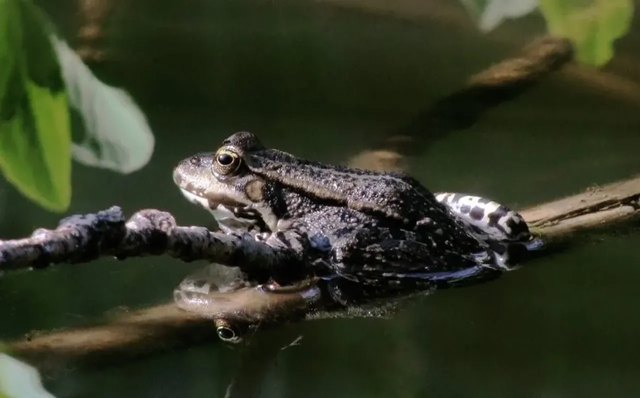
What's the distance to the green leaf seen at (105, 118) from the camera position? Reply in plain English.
The range from the camera to the green leaf seen at (105, 118) is 159 mm.
